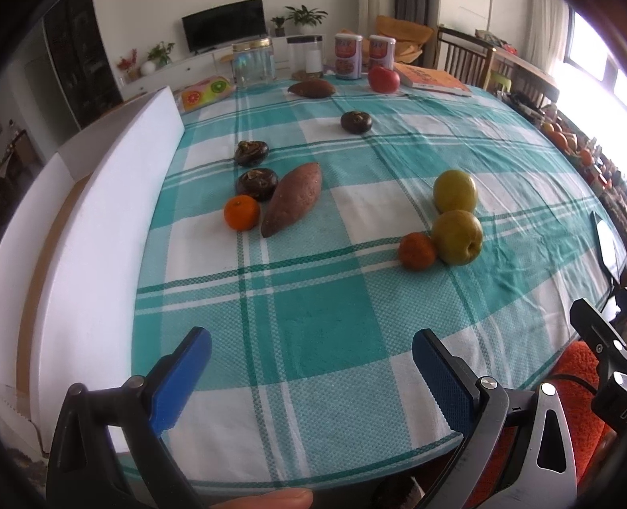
Q: From where this photo was taken, how far away is the spot at (470,222)?
A: around 17.0 cm
Q: At what distance from the camera does the spot at (265,327) appear?
A: around 17.6 cm
Q: In this picture, how far from the camera is the spot at (339,275)?
A: around 19.7 cm
Q: Determine whether the spot at (230,250) is located at a distance greater than 13 cm from the camera.
A: yes
Q: Calculate the distance from the spot at (230,250) to the spot at (339,275).
A: around 10.0 cm
Q: Between the spot at (486,301) and the spot at (252,59), what's the distance?
A: around 58.8 cm
